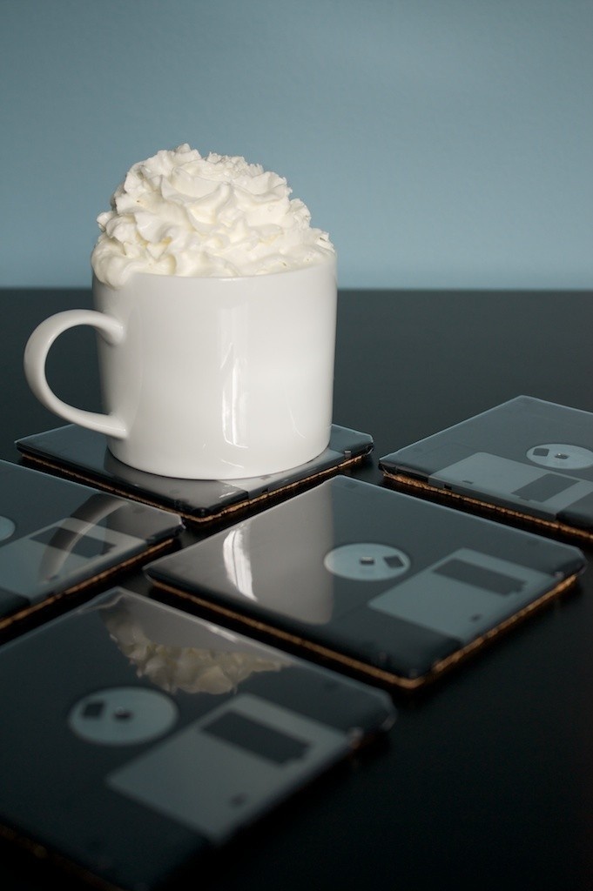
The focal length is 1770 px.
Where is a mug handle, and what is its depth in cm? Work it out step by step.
Location: (40, 359)
Opposite edges: (59, 312), (83, 425)
Span in the image = √((83 − 59)² + (425 − 312)²) = 116 px
True span ≈ 4.1 cm
Depth = focal length × true span / span in the image = 1770 × 4.1 / 116 = 62.6 cm
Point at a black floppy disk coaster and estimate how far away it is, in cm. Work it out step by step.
Location: (373, 579)
Opposite edges: (144, 571), (569, 586)
Span in the image = √((569 − 144)² + (586 − 571)²) = 425 px
True span ≈ 13.5 cm
Depth = focal length × true span / span in the image = 1770 × 13.5 / 425 = 56.2 cm
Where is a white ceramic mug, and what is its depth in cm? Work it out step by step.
Location: (206, 371)
Opposite edges: (27, 377), (332, 366)
Span in the image = √((332 − 27)² + (377 − 366)²) = 305 px
True span ≈ 10.9 cm
Depth = focal length × true span / span in the image = 1770 × 10.9 / 305 = 63.3 cm
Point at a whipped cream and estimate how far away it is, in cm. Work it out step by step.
Location: (203, 220)
Opposite edges: (98, 220), (326, 232)
Span in the image = √((326 − 98)² + (232 − 220)²) = 228 px
True span ≈ 8.1 cm
Depth = focal length × true span / span in the image = 1770 × 8.1 / 228 = 62.9 cm
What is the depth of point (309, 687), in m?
0.504
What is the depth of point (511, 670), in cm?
53.2
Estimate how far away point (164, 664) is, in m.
0.517
